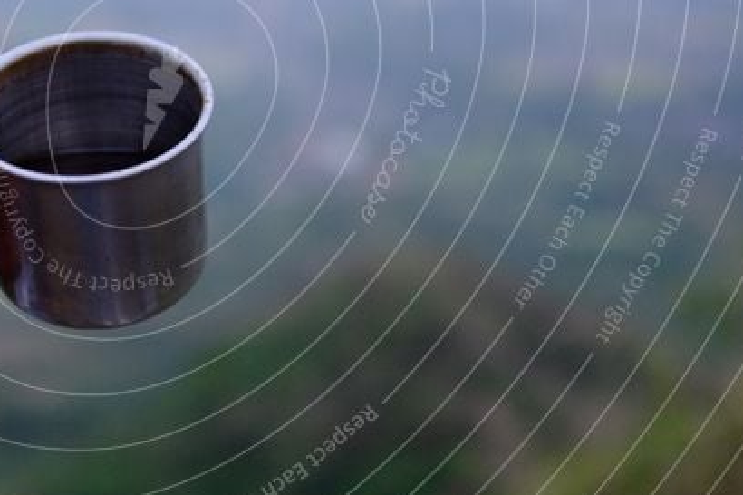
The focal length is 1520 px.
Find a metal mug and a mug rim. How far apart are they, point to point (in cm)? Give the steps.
Metal mug: pixel (91, 174), depth ≈ 43.0 cm
Mug rim: pixel (73, 40), depth ≈ 43.2 cm
Difference in the image plane ≈ 3.9 cm
Depth difference = 43.2 - 43.0 = 0.2 cm
Straight-line distance = √(difference in the image plane² + depth difference²) = √(3.9² + 0.2²) = 3.9 cm
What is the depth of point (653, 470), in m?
0.46
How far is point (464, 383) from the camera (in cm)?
46.5
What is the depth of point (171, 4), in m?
0.46
